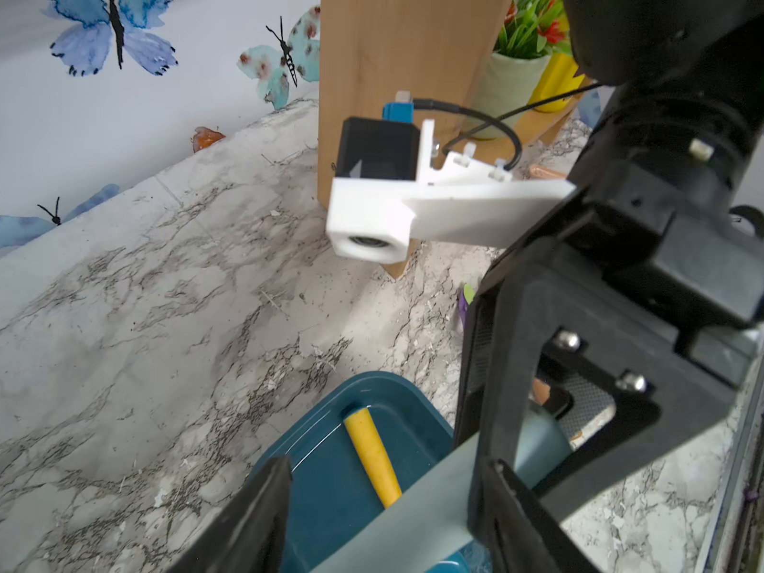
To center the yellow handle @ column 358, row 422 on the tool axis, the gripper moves 2cm to the left and 14cm down.
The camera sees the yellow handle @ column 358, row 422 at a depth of 29cm.
